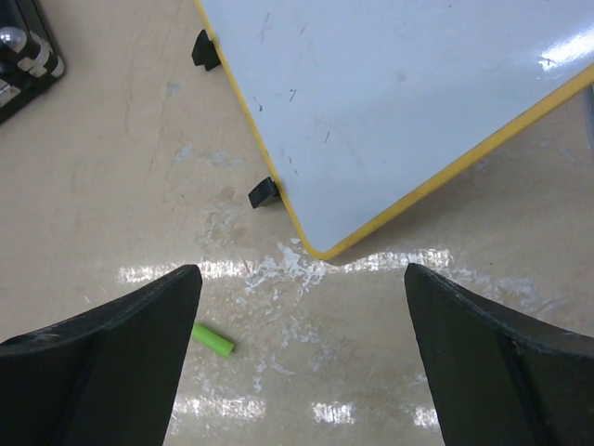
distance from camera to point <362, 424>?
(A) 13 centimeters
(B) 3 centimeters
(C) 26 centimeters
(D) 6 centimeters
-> (C) 26 centimeters
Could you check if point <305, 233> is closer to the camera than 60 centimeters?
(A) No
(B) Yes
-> (B) Yes
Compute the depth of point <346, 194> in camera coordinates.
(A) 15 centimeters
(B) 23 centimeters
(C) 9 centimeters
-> (B) 23 centimeters
